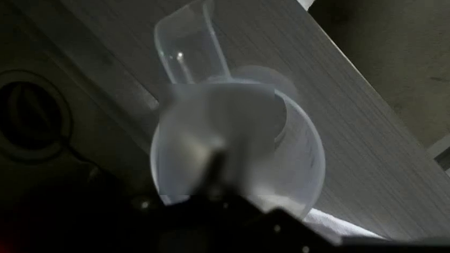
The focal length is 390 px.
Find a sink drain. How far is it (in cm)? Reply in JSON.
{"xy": [24, 115], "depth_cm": 47.6}
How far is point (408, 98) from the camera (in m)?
1.207
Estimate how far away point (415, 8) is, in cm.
113.9
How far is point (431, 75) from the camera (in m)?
1.186
